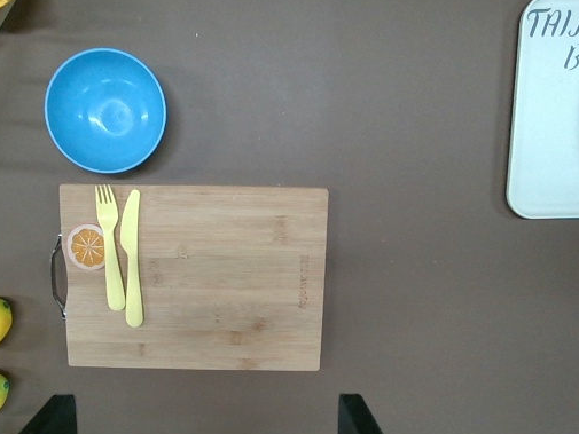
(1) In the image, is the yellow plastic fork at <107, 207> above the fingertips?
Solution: Yes.
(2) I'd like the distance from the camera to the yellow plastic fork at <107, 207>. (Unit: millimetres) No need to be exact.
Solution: 538 mm.
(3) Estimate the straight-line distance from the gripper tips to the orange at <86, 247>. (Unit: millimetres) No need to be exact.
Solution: 423 mm.
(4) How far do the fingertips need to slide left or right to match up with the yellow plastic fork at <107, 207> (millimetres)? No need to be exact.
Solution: 147 mm left.
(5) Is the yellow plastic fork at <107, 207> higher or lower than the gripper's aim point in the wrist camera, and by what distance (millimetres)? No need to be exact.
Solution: 63 mm up.
